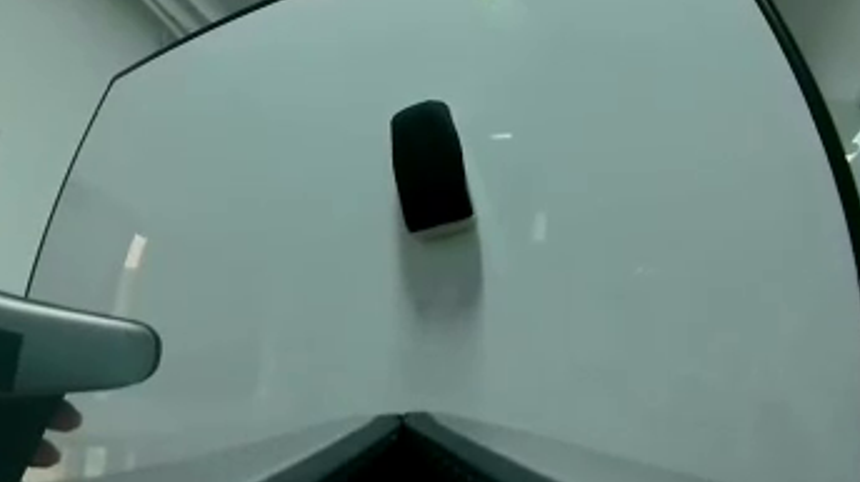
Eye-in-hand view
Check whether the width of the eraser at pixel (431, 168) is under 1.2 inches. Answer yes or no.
No
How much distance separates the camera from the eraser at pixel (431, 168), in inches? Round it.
11 inches
